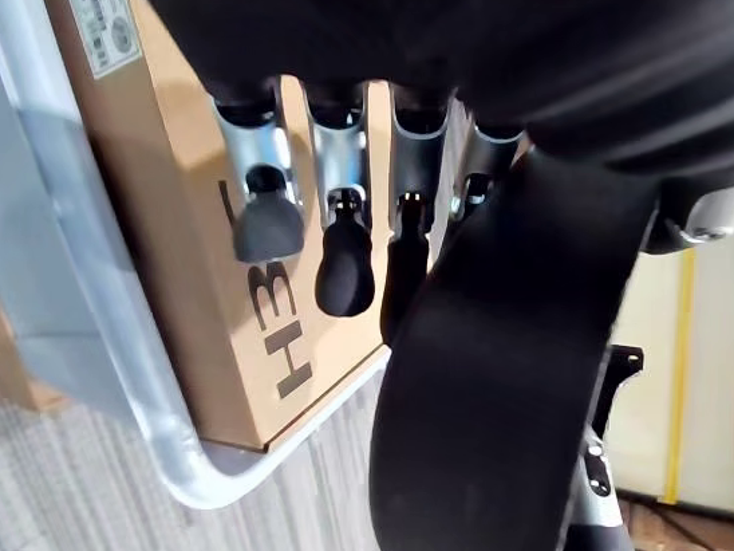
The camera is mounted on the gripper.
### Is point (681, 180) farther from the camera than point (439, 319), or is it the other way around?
That's point (439, 319).

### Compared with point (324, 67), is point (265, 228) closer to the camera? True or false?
False

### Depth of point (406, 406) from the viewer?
Somewhere near 10.0 centimeters.

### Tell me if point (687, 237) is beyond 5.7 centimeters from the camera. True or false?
True

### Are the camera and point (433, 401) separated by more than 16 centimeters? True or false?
False

